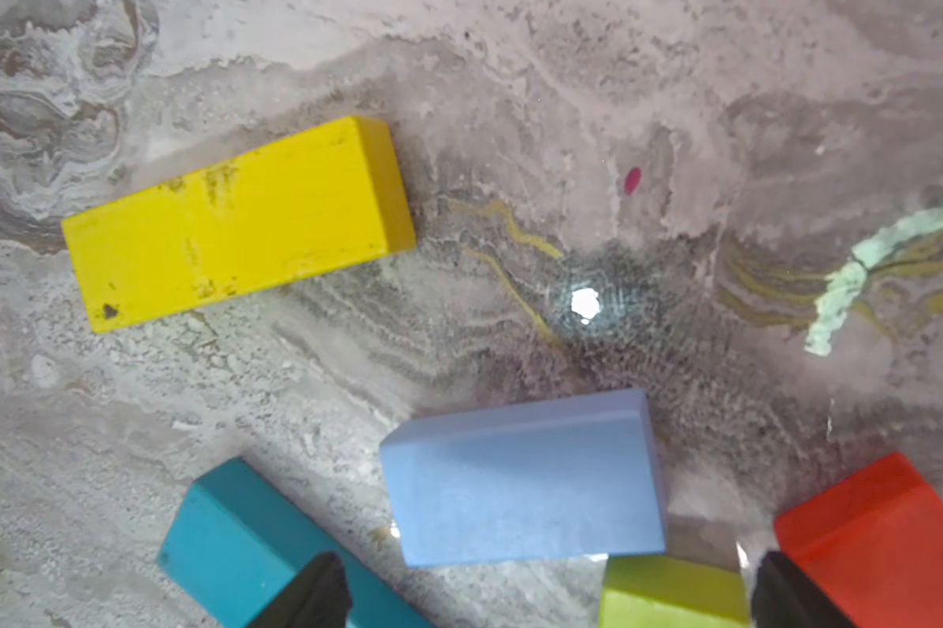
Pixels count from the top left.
TCP lateral offset to the light blue block at (529, 480): Left 0.4 centimeters.
Tool tip up/down in camera frame to the yellow block at (293, 211): Up.
axial distance tip to the light blue block at (529, 480): 2.1 centimeters.
the yellow block at (293, 211) L/R of the gripper: Left.
hand-cam up/down offset from the gripper's centerline to the light blue block at (529, 480): Up 0.3 centimeters.
